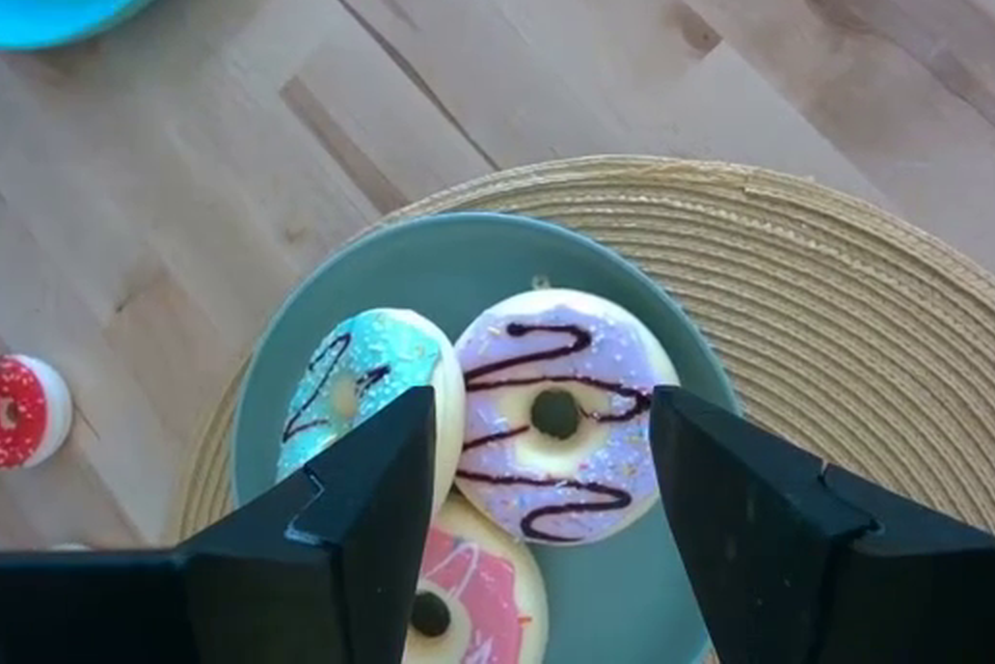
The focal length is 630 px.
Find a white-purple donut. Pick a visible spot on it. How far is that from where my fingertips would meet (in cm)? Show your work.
Where the fingertips would meet: pixel (558, 424), depth ≈ 10.9 cm
White-purple donut: pixel (565, 487), depth ≈ 19.8 cm
Forward = object depth − fingertip depth = 19.8 − 10.9 = 8.9 cm
Right of the fingertips ≈ 1.1 cm
Down from the fingertips ≈ 3.5 cm
Total distance = √(forward² + right² + down²) = √(8.9² + 1.1² + 3.5²) = 9.6 cm
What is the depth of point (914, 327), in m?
0.200
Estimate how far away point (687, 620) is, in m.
0.212
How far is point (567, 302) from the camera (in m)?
0.199
